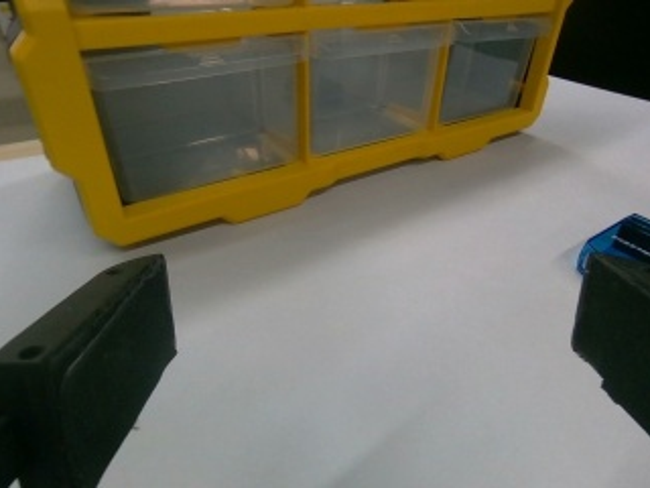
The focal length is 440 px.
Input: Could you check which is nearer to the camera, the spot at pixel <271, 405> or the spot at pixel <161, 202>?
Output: spot at pixel <271, 405>
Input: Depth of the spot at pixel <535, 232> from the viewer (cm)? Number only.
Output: 28.4
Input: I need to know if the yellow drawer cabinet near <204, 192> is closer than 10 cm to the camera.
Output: no
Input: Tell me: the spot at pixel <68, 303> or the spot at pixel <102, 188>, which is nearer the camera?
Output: spot at pixel <68, 303>
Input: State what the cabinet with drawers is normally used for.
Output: Storing and organizing small items
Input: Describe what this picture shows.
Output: A yellow-framed cabinet with clear drawers stands on a white surface, with a blue object at the right and two dark gripper fingers in the foreground.
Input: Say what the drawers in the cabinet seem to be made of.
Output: Clear plastic
